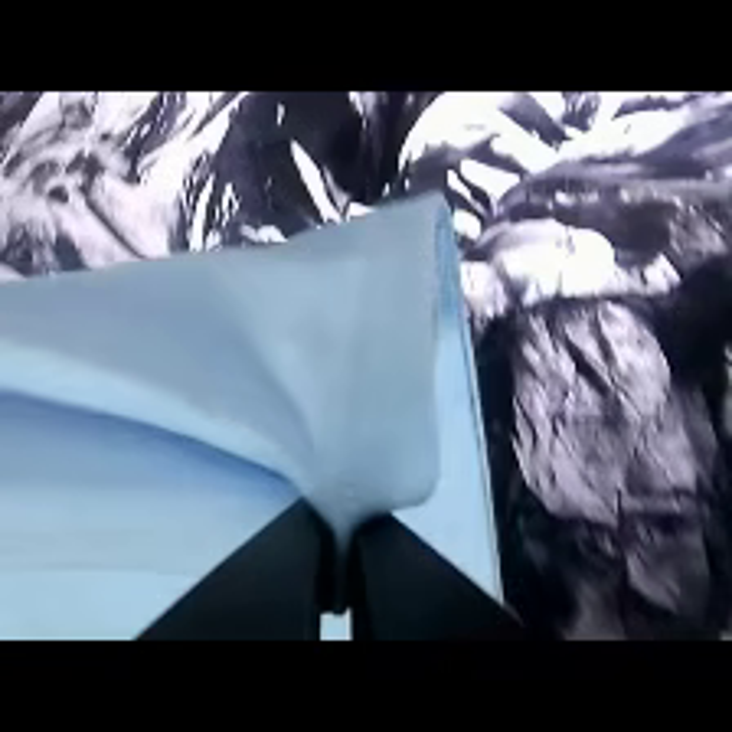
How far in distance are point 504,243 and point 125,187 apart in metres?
0.148

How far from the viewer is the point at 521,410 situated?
28.6 cm

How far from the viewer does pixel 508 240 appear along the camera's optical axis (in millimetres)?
271

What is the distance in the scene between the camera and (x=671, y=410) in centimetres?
27.4

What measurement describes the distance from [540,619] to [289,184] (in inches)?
7.93

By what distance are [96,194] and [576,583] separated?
0.812 feet

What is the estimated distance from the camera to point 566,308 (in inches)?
10.72

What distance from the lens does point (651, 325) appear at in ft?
0.876

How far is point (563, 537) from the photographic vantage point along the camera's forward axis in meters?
0.296

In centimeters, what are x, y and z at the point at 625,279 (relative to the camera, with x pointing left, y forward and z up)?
(-10.8, 26.5, 4.5)

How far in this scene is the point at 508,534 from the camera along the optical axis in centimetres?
30.1

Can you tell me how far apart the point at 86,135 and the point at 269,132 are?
0.074 meters

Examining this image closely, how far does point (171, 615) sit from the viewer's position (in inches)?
5.01

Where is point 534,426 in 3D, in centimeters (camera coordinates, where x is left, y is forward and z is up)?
(-8.3, 28.7, -0.8)

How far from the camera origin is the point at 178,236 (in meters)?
0.297

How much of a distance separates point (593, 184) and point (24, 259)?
8.85 inches

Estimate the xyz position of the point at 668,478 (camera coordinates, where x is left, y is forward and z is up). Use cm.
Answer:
(-13.1, 28.1, -2.7)

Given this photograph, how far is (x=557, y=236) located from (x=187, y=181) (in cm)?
14.0
